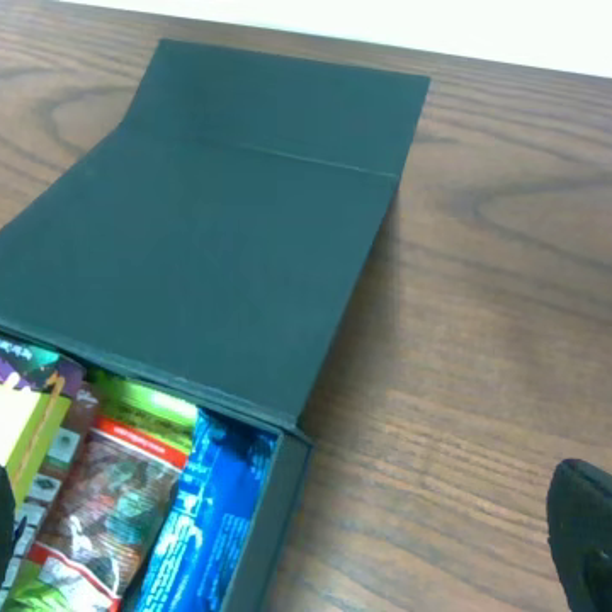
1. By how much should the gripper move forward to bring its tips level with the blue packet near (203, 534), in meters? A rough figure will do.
0.12 meters
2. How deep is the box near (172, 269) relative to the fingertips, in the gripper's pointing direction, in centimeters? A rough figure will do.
20 centimeters
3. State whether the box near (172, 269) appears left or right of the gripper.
left
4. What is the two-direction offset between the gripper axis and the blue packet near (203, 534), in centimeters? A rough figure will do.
3 centimeters left and 14 centimeters down
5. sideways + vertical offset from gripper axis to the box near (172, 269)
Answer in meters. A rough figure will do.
0.05 meters left and 0.03 meters down
